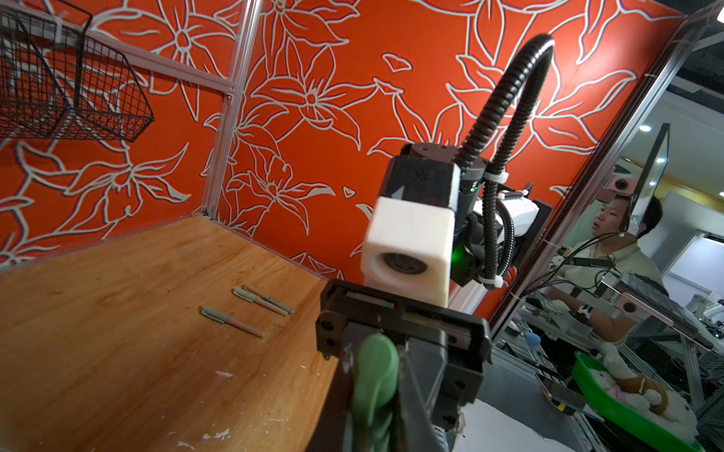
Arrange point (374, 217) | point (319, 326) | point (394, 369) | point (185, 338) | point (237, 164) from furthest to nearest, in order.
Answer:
point (237, 164) > point (185, 338) > point (319, 326) > point (374, 217) > point (394, 369)

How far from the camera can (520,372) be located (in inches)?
30.80

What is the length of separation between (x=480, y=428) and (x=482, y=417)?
0.103 feet

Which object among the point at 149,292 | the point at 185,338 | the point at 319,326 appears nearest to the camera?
the point at 319,326

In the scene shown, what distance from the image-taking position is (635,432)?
90.8cm

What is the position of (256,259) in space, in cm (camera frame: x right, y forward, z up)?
(-32.8, 74.5, -11.5)

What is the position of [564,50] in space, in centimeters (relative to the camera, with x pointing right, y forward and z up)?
(48.1, 62.2, 38.3)

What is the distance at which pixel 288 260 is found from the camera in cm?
87.0

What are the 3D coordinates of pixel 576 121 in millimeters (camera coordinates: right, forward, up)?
(535, 652, 231)

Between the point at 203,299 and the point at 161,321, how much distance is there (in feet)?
0.278

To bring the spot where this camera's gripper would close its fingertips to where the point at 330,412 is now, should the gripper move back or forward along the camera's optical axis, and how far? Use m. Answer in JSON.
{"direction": "back", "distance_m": 0.032}

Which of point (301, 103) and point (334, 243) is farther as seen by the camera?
point (334, 243)

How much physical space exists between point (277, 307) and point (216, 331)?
136mm

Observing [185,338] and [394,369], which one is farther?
[185,338]

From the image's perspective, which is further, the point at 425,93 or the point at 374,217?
the point at 425,93

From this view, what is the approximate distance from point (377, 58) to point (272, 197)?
518 millimetres

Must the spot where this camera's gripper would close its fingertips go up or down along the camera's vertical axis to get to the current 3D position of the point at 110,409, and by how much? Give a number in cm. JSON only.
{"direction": "down", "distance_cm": 19.2}

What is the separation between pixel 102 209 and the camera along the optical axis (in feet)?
1.900

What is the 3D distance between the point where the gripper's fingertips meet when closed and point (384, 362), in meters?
0.025

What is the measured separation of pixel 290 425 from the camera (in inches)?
16.18

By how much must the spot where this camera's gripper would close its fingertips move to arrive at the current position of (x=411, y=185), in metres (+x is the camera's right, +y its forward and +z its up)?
(0.018, 0.006, 0.063)

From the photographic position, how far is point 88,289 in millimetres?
471

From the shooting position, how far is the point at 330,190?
2.671 ft

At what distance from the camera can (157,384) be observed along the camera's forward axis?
0.388m

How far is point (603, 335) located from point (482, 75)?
121.9 cm

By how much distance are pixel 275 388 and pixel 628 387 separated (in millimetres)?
1368

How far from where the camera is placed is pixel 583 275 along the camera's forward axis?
27.89 inches
